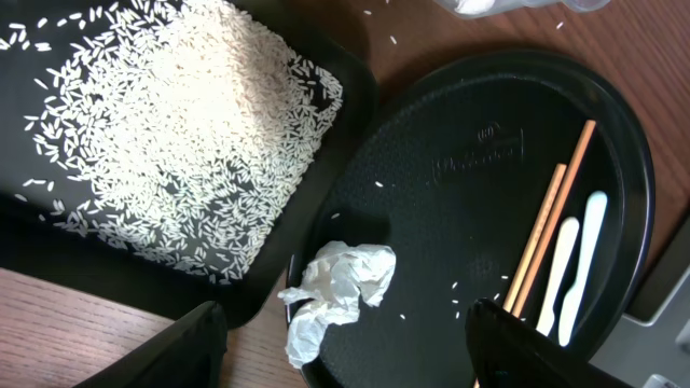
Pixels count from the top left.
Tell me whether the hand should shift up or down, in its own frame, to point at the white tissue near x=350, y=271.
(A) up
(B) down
B
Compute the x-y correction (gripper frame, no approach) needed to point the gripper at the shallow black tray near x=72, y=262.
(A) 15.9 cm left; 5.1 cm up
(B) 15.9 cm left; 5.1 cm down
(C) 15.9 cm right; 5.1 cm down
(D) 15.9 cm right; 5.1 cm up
B
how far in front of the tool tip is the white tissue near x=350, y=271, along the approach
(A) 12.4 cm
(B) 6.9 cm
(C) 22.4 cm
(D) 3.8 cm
A
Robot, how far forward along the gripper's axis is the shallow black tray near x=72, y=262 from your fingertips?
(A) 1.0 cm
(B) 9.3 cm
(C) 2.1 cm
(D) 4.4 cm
B
